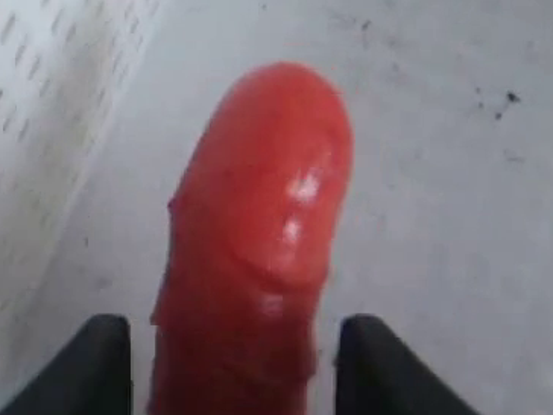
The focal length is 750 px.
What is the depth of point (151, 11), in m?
0.180
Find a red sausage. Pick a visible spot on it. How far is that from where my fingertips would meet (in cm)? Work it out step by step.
Where the fingertips would meet: pixel (240, 372), depth ≈ 12.0 cm
Red sausage: pixel (257, 222), depth ≈ 9.9 cm
Forward = object depth − fingertip depth = 9.9 − 12.0 = -2.1 cm
Right of the fingertips ≈ 0.2 cm
Down from the fingertips ≈ -2.6 cm
Total distance = √(forward² + right² + down²) = √((-2.1)² + 0.2² + (-2.6)²) = 3.3 cm
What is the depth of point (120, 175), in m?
0.178
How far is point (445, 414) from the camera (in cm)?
8.7
